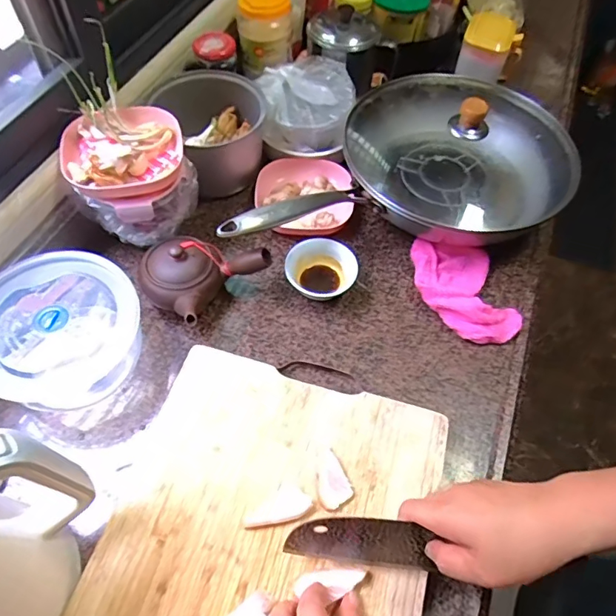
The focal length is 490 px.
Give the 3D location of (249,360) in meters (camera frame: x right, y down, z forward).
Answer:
(-0.071, 0.064, 0.590)

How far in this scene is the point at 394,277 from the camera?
2.262ft

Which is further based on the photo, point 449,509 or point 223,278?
point 223,278

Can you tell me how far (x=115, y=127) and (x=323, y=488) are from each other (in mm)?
507

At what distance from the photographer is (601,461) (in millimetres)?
1382

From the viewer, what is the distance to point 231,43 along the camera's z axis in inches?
29.36

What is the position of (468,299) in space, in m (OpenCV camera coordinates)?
(0.202, -0.011, 0.619)

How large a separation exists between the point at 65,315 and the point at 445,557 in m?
0.444

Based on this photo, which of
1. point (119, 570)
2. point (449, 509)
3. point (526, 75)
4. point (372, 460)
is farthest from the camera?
point (526, 75)

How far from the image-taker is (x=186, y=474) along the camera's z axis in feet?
1.677

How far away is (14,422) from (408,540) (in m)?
0.450

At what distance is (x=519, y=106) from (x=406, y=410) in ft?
1.764

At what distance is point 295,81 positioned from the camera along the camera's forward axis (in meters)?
0.735

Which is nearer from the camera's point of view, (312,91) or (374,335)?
(374,335)

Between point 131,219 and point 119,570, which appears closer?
point 119,570

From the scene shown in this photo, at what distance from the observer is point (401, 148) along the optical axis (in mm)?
812

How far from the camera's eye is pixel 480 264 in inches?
27.03

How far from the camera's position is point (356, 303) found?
2.160 feet

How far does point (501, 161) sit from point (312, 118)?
31.3cm

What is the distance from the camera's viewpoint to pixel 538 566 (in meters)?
0.342

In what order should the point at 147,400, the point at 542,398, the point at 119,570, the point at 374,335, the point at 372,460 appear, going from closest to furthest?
the point at 119,570, the point at 372,460, the point at 147,400, the point at 374,335, the point at 542,398

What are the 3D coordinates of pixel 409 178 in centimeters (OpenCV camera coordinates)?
(15.4, -19.7, 75.1)

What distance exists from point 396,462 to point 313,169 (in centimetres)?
45.6
